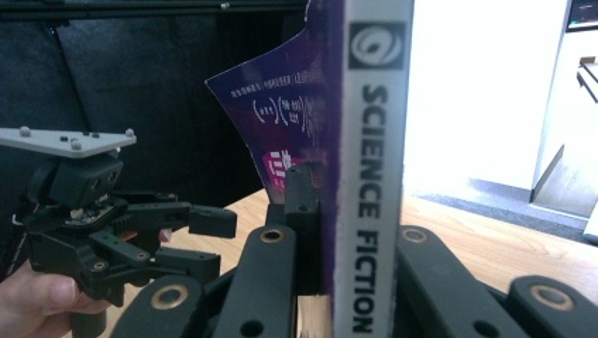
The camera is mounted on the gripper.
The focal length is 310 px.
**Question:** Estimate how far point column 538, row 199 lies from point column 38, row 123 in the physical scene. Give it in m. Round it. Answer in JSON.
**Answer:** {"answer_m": 2.1}

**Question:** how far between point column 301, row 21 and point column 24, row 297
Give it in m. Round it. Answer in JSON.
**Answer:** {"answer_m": 1.5}

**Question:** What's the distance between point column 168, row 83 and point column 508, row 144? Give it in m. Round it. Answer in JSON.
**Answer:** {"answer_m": 1.6}

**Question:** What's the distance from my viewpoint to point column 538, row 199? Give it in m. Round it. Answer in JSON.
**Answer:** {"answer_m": 1.5}

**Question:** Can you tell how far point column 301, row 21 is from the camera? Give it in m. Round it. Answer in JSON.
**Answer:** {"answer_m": 1.5}

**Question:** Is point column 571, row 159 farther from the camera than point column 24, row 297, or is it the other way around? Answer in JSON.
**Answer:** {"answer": "point column 571, row 159"}

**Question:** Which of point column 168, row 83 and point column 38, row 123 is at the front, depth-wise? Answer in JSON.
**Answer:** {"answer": "point column 38, row 123"}

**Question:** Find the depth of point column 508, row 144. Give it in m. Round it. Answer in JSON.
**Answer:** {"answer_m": 1.5}

